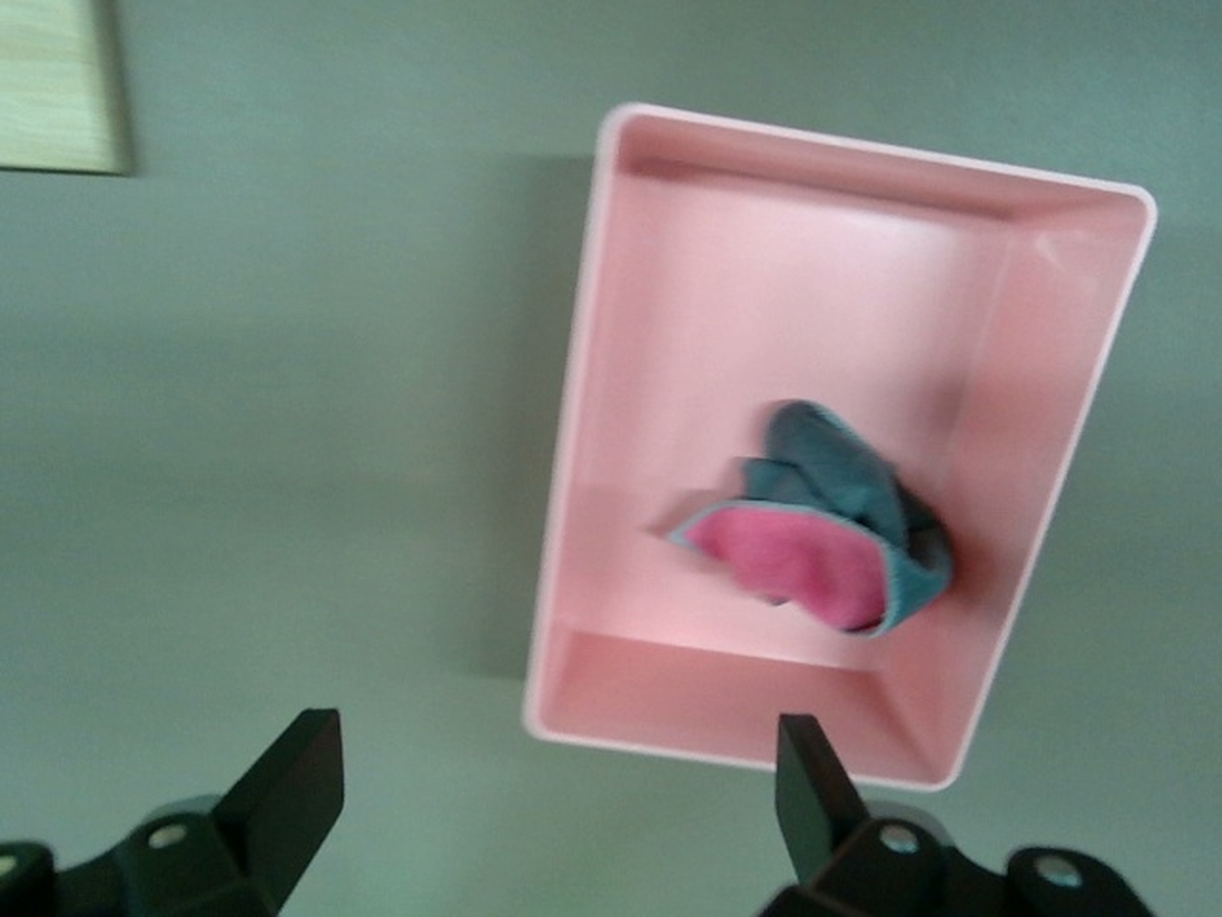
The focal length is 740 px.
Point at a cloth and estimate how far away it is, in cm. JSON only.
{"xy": [821, 545], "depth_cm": 40.8}
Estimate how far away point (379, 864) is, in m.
0.563
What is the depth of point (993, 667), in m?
0.392
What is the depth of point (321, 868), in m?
0.566
